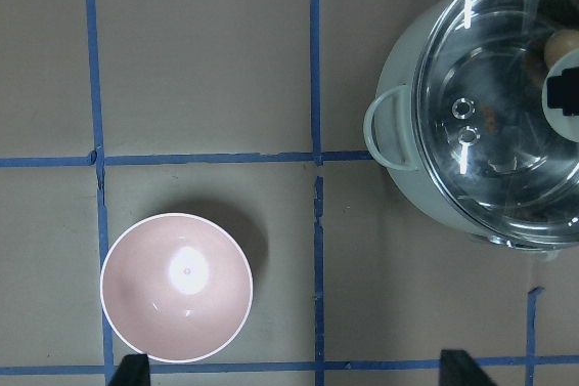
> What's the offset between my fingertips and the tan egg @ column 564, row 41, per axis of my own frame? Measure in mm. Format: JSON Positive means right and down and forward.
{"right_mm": 274, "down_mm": -167, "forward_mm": 303}
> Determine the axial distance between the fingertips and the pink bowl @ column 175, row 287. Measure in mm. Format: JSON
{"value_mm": 358}
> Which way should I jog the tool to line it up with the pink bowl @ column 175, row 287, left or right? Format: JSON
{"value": "left"}
